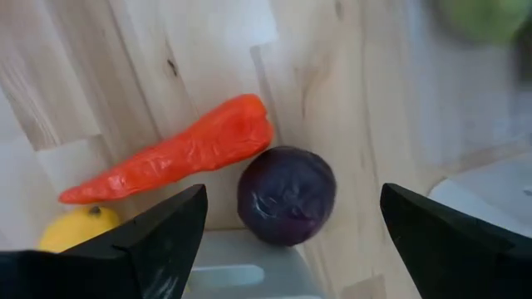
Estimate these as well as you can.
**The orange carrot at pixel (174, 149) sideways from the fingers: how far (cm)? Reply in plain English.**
Laterally, the orange carrot at pixel (174, 149) lies away from the gripper tips by 6.6 centimetres to the left.

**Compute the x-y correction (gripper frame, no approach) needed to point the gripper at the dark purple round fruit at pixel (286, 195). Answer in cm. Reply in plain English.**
The alignment correction needed for the dark purple round fruit at pixel (286, 195) in gripper coordinates is 0.1 centimetres to the left and 2.1 centimetres down.

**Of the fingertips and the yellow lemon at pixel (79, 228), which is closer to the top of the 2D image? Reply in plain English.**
The fingertips are closer to the top edge than the yellow lemon at pixel (79, 228).

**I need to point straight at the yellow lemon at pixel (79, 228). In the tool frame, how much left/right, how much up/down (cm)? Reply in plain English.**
The sideways and vertical offset from the gripper's axis to the yellow lemon at pixel (79, 228) is 12.2 centimetres to the left and 4.2 centimetres down.

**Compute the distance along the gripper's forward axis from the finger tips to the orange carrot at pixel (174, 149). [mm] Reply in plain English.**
Measured along the approach axis, the fingertips are short of the orange carrot at pixel (174, 149) by 53 millimetres.

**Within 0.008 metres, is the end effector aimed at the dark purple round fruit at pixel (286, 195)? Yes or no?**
No

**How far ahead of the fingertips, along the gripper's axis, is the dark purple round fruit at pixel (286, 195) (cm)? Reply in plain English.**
The dark purple round fruit at pixel (286, 195) lies ahead of the gripper tips, along the gripper axis, by 3.7 centimetres.

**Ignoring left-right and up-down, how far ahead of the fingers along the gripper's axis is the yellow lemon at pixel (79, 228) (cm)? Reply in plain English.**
In the pointing direction, the distance still to close between the jaws and the yellow lemon at pixel (79, 228) is 3.5 centimetres.

